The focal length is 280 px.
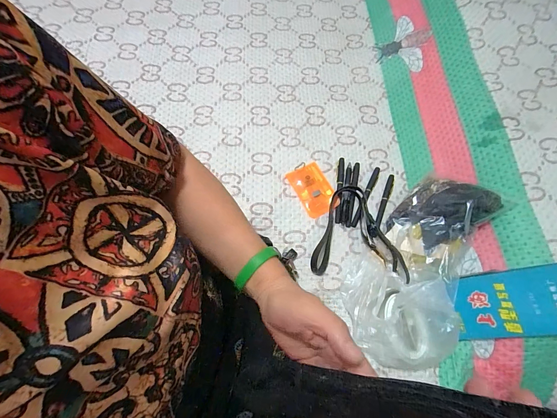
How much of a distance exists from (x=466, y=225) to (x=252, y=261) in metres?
0.388

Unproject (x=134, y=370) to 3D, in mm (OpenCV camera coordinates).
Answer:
(-112, 125, 217)

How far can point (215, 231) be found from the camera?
1.034 feet

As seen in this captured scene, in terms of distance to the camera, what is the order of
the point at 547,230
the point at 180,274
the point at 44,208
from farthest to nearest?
the point at 547,230
the point at 180,274
the point at 44,208

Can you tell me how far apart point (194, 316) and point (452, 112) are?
633 mm

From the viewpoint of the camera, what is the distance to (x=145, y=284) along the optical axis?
0.207 meters

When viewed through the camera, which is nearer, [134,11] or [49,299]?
[49,299]

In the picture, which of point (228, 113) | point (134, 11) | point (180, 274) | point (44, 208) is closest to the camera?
point (44, 208)

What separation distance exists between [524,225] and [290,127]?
1.514 feet

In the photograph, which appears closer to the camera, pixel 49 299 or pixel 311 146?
pixel 49 299

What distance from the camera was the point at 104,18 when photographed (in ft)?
2.296

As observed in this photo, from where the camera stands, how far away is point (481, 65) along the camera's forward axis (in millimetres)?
594

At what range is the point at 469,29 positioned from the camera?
61.5cm

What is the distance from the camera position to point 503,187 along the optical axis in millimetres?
498

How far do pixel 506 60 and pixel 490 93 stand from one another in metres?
0.107

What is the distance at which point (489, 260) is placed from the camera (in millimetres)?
483

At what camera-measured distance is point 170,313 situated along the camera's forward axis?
8.68 inches

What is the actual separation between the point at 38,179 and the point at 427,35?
80.5 centimetres

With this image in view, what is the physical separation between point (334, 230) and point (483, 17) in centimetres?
58.0

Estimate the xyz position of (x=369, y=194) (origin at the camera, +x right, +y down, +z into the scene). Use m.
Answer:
(0.187, -0.030, 0.574)

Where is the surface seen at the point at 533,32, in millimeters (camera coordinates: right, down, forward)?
(559, -386, 615)

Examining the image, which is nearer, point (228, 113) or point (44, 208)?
point (44, 208)

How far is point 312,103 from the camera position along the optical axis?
646 mm
